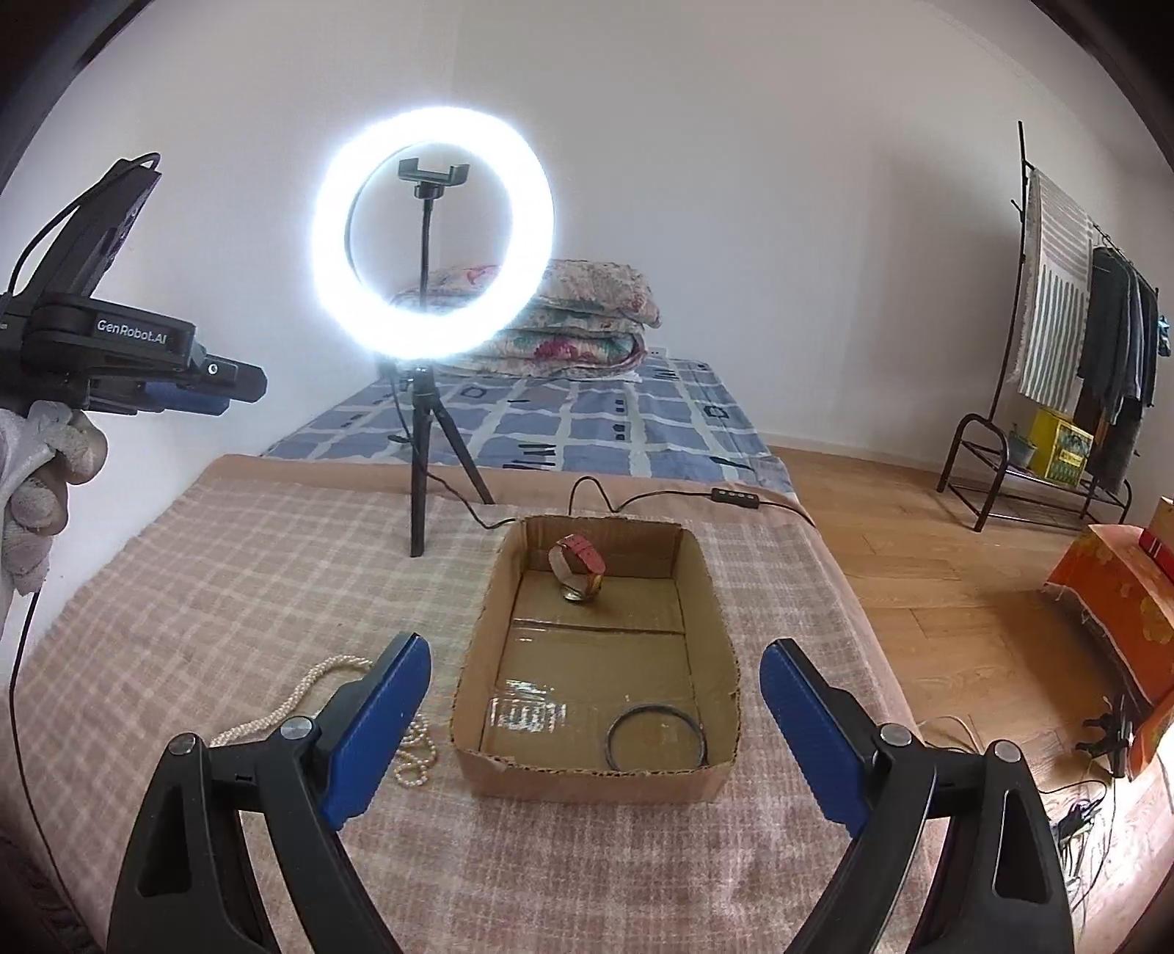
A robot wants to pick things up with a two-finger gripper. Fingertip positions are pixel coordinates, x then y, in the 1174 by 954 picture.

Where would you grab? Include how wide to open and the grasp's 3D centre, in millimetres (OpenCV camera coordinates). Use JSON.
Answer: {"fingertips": [[677, 652], [740, 655]], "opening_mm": 50, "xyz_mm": [89, 108, 321]}

